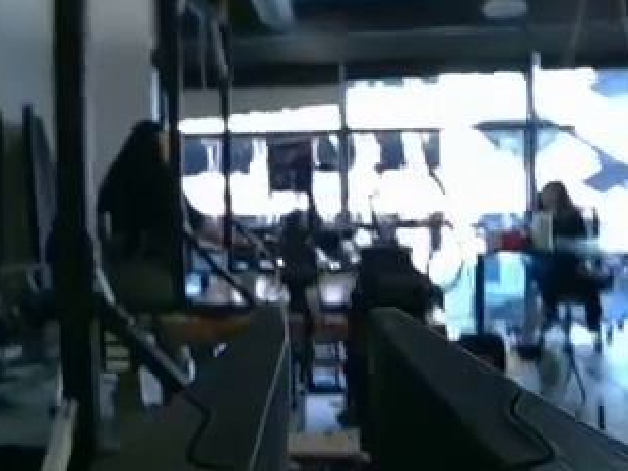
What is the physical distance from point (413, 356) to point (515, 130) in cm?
434.6

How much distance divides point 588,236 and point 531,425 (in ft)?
13.43

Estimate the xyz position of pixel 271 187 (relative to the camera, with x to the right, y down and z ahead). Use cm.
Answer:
(-26.7, -29.4, 402.0)

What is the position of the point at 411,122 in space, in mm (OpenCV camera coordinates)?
(620, -727, 4264)

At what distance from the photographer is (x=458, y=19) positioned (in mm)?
4322

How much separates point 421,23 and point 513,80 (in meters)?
0.70

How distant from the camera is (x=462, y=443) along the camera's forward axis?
2.78 inches

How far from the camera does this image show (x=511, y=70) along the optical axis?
429.8 centimetres

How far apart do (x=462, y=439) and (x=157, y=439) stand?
0.105 feet

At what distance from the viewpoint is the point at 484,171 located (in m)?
4.20

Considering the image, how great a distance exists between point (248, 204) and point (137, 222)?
1.60m

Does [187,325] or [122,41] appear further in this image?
[122,41]

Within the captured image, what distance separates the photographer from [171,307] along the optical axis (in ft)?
6.56

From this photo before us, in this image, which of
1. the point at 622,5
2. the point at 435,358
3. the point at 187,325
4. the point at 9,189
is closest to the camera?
the point at 435,358

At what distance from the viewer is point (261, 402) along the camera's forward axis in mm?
72

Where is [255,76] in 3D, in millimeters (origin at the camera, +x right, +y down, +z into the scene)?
(-405, -1081, 4430)

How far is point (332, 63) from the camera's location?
14.427ft

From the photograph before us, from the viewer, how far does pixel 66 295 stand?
76.3 cm

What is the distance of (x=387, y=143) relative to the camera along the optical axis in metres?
4.24

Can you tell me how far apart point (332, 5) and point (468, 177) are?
146.9 centimetres

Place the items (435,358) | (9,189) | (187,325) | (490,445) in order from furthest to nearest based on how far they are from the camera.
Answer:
1. (9,189)
2. (187,325)
3. (435,358)
4. (490,445)

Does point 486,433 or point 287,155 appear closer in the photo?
point 486,433

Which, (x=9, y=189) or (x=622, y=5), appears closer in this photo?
(x=9, y=189)
